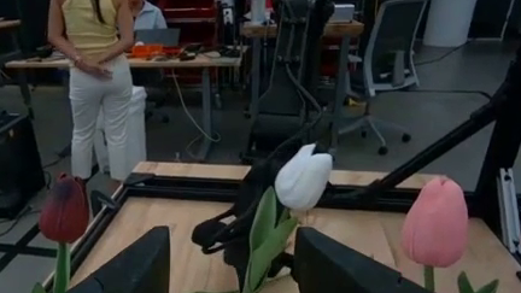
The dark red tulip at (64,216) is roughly 29 mm across.
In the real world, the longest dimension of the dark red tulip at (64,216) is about 43 mm.
